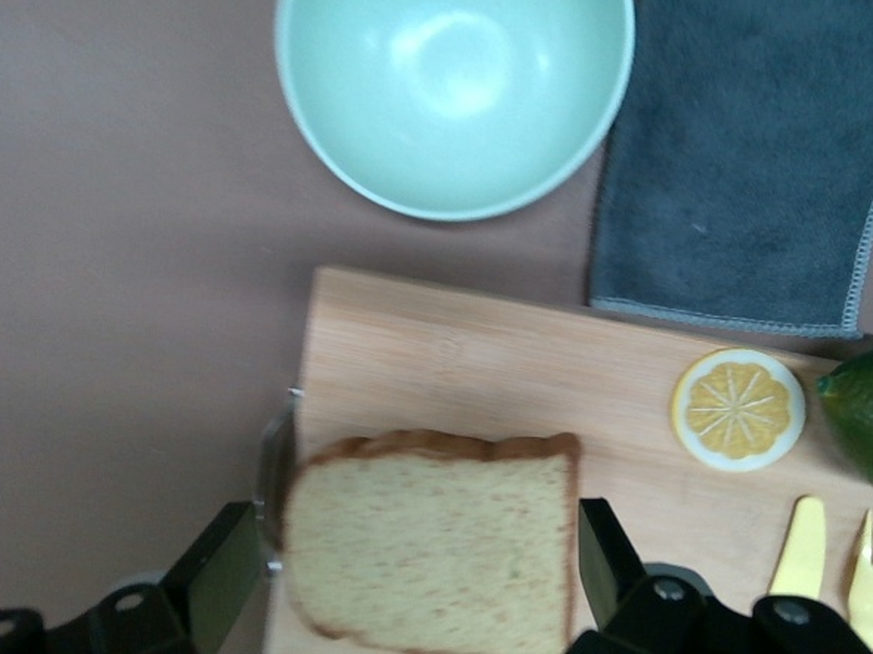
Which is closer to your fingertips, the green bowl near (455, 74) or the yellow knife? the green bowl
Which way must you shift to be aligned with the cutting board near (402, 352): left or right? left
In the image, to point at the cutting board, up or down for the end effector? up
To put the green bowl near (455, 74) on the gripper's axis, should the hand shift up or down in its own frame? up
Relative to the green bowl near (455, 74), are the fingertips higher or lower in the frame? lower
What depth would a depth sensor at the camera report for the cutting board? about 10.9 in
